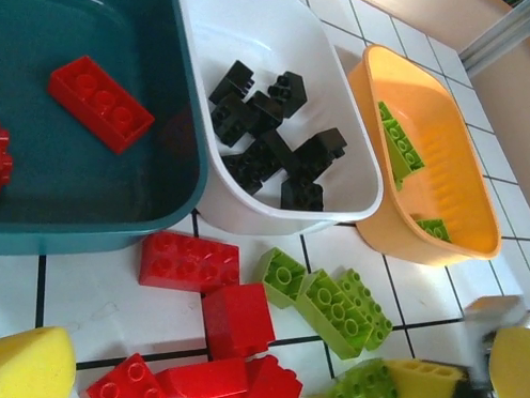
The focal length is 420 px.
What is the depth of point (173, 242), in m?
0.270
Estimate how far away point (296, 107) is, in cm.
40.8
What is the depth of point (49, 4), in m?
0.321
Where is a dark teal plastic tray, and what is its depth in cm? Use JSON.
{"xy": [28, 3], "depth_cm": 31.1}
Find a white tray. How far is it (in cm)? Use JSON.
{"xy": [239, 17], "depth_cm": 41.6}
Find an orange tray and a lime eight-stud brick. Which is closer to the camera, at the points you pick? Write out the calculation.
Orange tray: pixel (446, 190), depth: about 49.7 cm
Lime eight-stud brick: pixel (352, 285), depth: about 36.0 cm
Compare the depths: 36.0 < 49.7
Closer: lime eight-stud brick
